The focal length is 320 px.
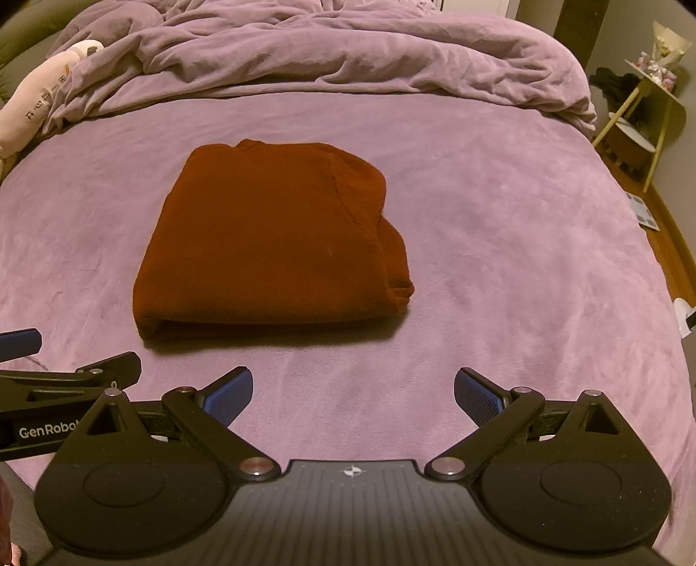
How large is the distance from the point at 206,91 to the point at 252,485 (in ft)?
2.37

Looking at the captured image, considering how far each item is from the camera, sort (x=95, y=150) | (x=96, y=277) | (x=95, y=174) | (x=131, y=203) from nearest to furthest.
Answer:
(x=96, y=277), (x=131, y=203), (x=95, y=174), (x=95, y=150)

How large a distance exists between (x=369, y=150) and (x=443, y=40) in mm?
430

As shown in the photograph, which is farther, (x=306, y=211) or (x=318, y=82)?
(x=318, y=82)

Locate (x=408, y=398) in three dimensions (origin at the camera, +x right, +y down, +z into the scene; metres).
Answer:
(0.043, 0.081, 0.238)

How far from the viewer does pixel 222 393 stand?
9.5 centimetres

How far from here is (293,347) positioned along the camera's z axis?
0.844 ft

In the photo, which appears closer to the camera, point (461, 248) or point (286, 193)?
point (286, 193)

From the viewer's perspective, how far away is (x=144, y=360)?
9.45 inches

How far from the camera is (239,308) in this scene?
22.8 cm

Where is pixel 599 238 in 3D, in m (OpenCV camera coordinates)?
(0.347, -0.075, 0.355)

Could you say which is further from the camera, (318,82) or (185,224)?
(318,82)

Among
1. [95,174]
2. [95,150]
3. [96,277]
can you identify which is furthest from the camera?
[95,150]

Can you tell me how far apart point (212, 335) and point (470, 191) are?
1.112ft

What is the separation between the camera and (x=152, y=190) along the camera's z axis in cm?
37.1

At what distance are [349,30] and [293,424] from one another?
69.4 cm

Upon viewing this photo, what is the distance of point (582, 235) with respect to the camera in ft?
1.16

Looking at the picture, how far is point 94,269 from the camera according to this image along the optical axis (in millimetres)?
296

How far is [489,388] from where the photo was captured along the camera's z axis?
9.5 cm

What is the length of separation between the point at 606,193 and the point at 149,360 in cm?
68.5

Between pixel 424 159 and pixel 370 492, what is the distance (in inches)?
17.11

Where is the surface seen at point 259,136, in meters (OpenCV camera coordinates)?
(-0.141, -0.235, 0.438)

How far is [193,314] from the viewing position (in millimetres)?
225
